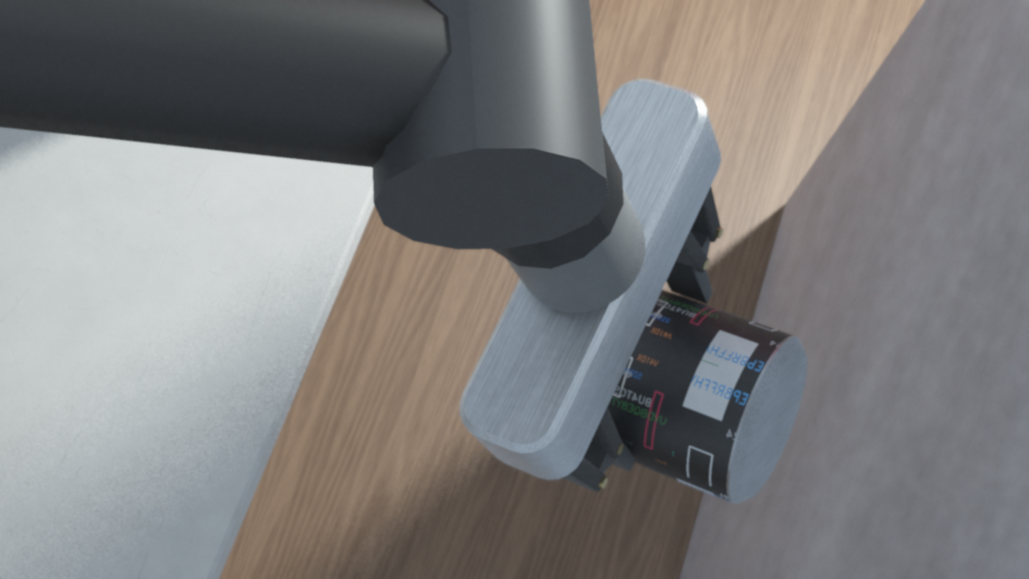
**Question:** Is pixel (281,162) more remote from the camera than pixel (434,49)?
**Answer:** Yes

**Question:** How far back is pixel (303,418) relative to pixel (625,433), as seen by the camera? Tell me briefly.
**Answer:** 80.7 cm.

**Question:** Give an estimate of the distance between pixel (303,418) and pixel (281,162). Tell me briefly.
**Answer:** Roughly 66.1 cm in a straight line.

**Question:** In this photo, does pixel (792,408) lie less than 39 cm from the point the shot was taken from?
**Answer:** No

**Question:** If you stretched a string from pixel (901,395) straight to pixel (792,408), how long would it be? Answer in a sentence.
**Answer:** The distance is about 26.6 cm.

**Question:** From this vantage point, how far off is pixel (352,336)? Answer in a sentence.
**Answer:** That's 145.2 cm.

